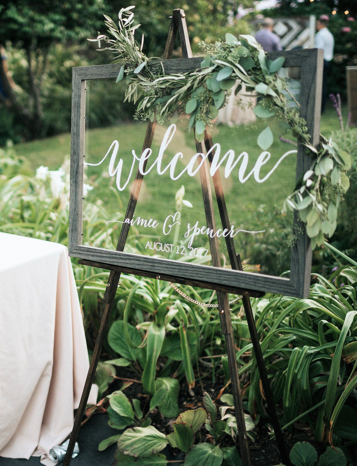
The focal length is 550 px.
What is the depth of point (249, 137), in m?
1.501
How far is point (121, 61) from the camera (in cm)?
158.5
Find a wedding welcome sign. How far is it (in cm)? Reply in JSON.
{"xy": [181, 191], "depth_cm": 167.4}
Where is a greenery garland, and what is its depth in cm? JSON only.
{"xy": [215, 95], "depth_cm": 146.6}
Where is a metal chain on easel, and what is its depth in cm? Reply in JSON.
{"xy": [198, 302], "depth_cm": 188.5}
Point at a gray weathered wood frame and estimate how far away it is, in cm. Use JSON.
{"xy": [178, 267], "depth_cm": 158.0}
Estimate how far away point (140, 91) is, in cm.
161.7
